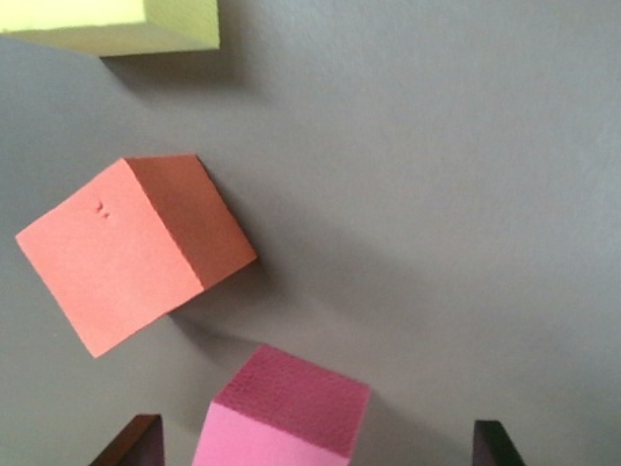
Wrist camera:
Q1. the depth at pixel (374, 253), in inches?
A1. Around 9.6 inches.

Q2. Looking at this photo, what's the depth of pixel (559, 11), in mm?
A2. Around 207 millimeters.

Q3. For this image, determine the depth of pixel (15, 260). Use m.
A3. Around 0.297 meters.

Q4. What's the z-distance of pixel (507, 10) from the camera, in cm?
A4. Around 21.2 centimeters.

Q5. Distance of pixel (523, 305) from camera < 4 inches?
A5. No.

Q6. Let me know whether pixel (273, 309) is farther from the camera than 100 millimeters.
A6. Yes.

